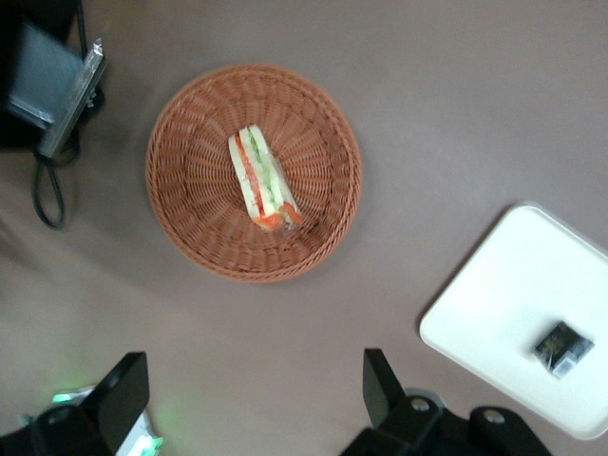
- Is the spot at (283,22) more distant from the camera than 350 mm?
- Yep
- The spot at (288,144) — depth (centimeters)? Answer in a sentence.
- Looking through the camera, the spot at (288,144) is about 53.2 cm away.
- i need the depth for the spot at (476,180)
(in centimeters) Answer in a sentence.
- In camera coordinates, the spot at (476,180) has a depth of 53.8 cm.
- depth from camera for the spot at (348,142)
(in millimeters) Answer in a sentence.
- Along the camera's viewing axis, the spot at (348,142) is 481 mm out.
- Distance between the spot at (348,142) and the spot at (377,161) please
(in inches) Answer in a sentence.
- The distance of the spot at (348,142) from the spot at (377,161) is about 3.0 in.
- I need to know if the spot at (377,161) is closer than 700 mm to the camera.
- Yep
